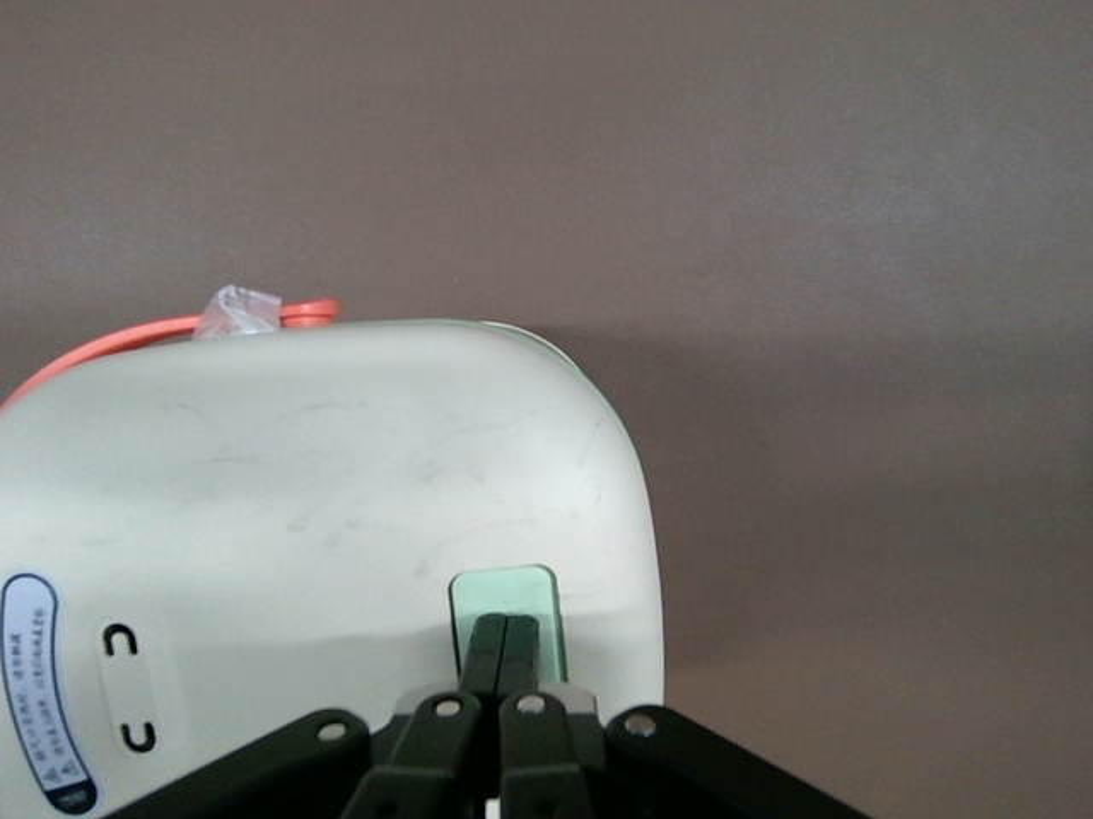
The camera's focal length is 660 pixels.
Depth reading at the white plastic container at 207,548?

152 mm

